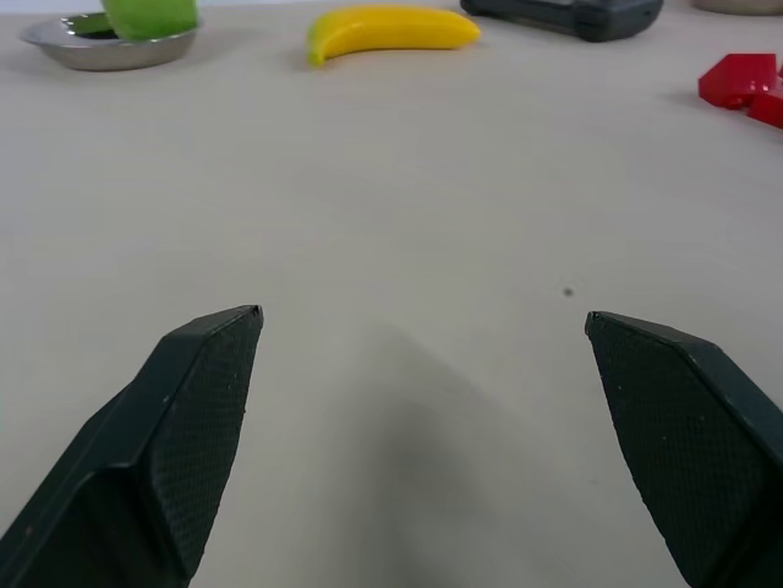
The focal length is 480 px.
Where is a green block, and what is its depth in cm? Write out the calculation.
Pixel: (162, 23)
Edge pixels: (109, 20), (197, 20)
Apparent size = 197 - 109 = 88 px
True size: about 7.2 cm
Distance = focal length * true size / apparent size = 480 * 7.2 / 88 = 39.3 cm
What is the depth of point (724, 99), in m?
0.31
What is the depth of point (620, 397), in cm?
8.9
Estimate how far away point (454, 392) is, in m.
0.14
